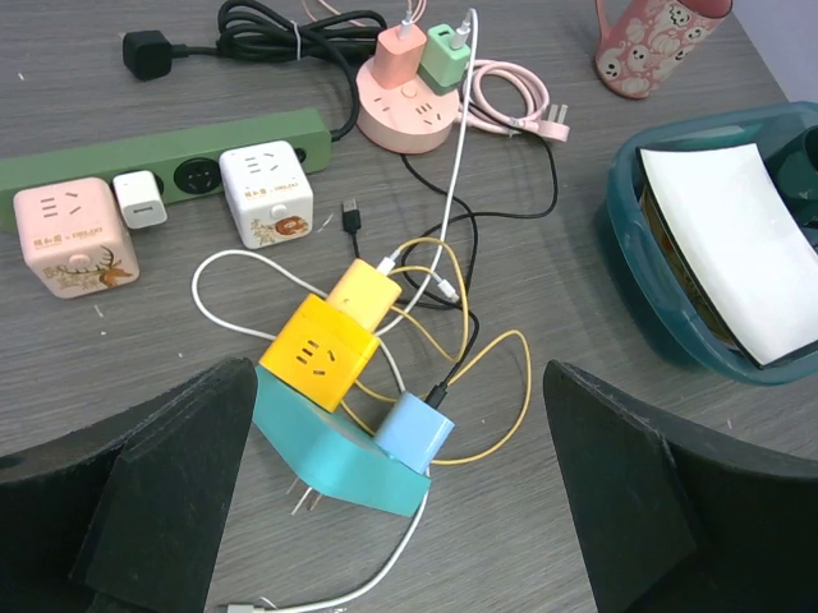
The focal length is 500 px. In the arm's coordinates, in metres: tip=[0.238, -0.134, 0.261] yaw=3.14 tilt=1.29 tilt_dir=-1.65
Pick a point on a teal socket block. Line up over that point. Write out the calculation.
Teal socket block: pixel (326, 450)
Going straight down, the gripper lands at: (342, 436)
Offset right in the image: about -0.007 m
Offset up in the image: about -0.007 m
Image right, in the arm's axes = (cos(yaw), sin(yaw)) = (cos(3.14), sin(3.14)) = (-1.000, 0.002)
Image up, in the arm's axes = (-sin(yaw), cos(yaw)) = (-0.002, -1.000)
Move = offset right * image right + offset up * image up = -0.007 * (-1.000, 0.002) + (-0.007) * (-0.002, -1.000) = (0.007, 0.007) m
Goal = tip + move = (0.238, -0.134) + (0.007, 0.007) = (0.245, -0.127) m
Distance to move = sqrt(0.007^2 + 0.007^2) = 0.010 m
Lined up already (within 0.02 m)? 0.010 < 0.02, so yes
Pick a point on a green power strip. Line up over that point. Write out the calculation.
Green power strip: pixel (180, 146)
Going straight down, the gripper lands at: (342, 436)
Offset right in the image: about -0.122 m
Offset up in the image: about 0.217 m
Image right, in the arm's axes = (cos(yaw), sin(yaw)) = (cos(3.14), sin(3.14)) = (-1.000, 0.002)
Image up, in the arm's axes = (-sin(yaw), cos(yaw)) = (-0.002, -1.000)
Move = offset right * image right + offset up * image up = -0.122 * (-1.000, 0.002) + 0.217 * (-0.002, -1.000) = (0.122, -0.217) m
Goal = tip + move = (0.238, -0.134) + (0.122, -0.217) = (0.360, -0.351) m
Distance to move = sqrt(0.122^2 + (-0.217)^2) = 0.249 m
Lined up already (within 0.02 m)? 0.249 >= 0.02, so no
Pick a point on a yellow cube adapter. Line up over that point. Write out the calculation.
Yellow cube adapter: pixel (317, 351)
Going straight down, the gripper lands at: (342, 436)
Offset right in the image: about -0.012 m
Offset up in the image: about 0.062 m
Image right, in the arm's axes = (cos(yaw), sin(yaw)) = (cos(3.14), sin(3.14)) = (-1.000, 0.002)
Image up, in the arm's axes = (-sin(yaw), cos(yaw)) = (-0.002, -1.000)
Move = offset right * image right + offset up * image up = -0.012 * (-1.000, 0.002) + 0.062 * (-0.002, -1.000) = (0.012, -0.062) m
Goal = tip + move = (0.238, -0.134) + (0.012, -0.062) = (0.250, -0.196) m
Distance to move = sqrt(0.012^2 + (-0.062)^2) = 0.063 m
Lined up already (within 0.02 m)? 0.063 >= 0.02, so no
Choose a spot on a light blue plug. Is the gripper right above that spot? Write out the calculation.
Light blue plug: pixel (412, 433)
Going straight down, the gripper lands at: (342, 436)
Offset right in the image: about 0.055 m
Offset up in the image: about 0.013 m
Image right, in the arm's axes = (cos(yaw), sin(yaw)) = (cos(3.14), sin(3.14)) = (-1.000, 0.002)
Image up, in the arm's axes = (-sin(yaw), cos(yaw)) = (-0.002, -1.000)
Move = offset right * image right + offset up * image up = 0.055 * (-1.000, 0.002) + 0.013 * (-0.002, -1.000) = (-0.055, -0.013) m
Goal = tip + move = (0.238, -0.134) + (-0.055, -0.013) = (0.183, -0.147) m
Distance to move = sqrt((-0.055)^2 + (-0.013)^2) = 0.057 m
Lined up (within 0.02 m)? 0.057 >= 0.02, so no
